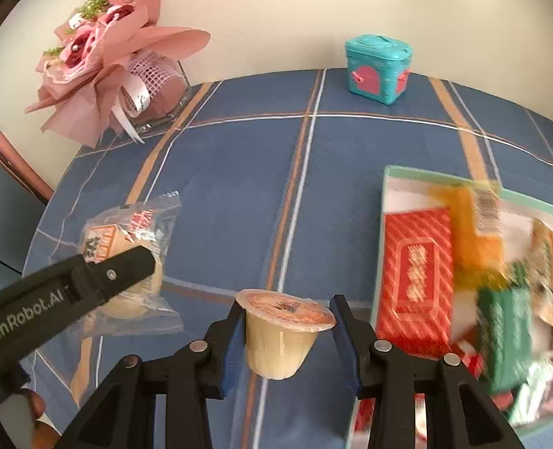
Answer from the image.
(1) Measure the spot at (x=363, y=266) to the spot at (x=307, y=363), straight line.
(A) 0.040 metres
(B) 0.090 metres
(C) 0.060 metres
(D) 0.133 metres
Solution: (B) 0.090 metres
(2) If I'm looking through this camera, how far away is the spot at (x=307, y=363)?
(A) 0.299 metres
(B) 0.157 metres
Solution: (B) 0.157 metres
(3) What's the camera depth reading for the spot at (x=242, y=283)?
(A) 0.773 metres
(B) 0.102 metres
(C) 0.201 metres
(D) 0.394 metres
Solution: (C) 0.201 metres
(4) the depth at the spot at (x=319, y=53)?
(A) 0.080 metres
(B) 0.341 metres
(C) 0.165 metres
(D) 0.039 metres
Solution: (B) 0.341 metres
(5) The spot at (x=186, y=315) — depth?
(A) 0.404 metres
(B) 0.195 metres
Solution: (B) 0.195 metres
